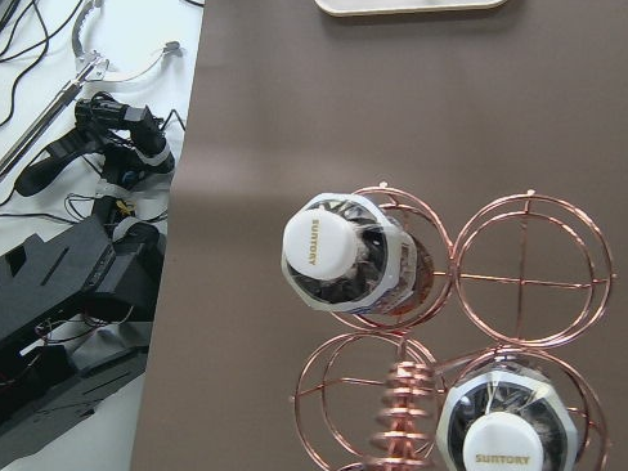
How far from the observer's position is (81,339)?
2.492 feet

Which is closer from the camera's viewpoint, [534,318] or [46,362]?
[534,318]

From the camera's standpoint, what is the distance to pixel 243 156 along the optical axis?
650 mm

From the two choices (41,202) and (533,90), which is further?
(41,202)

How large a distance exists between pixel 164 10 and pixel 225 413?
0.54 m

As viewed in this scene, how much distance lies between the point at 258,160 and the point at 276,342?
0.19 meters

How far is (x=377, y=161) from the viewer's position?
0.61 m

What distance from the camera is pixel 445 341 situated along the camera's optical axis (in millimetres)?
566

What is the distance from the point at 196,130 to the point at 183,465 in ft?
1.16

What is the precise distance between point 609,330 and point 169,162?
537mm

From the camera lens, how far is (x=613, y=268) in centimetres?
53.5

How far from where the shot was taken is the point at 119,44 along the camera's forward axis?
0.83 m

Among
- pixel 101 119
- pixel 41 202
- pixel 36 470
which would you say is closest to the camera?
pixel 101 119

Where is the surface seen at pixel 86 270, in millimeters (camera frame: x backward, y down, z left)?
(-645, 37, 239)

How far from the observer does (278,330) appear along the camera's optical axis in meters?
0.61

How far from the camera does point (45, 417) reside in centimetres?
65.3

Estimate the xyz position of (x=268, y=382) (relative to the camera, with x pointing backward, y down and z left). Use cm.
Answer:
(-60.6, 14.8, 4.6)

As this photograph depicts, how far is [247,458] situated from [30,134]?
527 millimetres

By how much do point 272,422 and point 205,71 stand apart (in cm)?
38.7

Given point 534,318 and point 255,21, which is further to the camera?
point 255,21

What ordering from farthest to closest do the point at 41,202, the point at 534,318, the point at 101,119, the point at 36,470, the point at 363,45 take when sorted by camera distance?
the point at 41,202
the point at 36,470
the point at 101,119
the point at 363,45
the point at 534,318

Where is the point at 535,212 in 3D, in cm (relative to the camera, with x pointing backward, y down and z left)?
(-55.7, -2.1, -21.0)

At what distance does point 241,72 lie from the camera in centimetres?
66.5
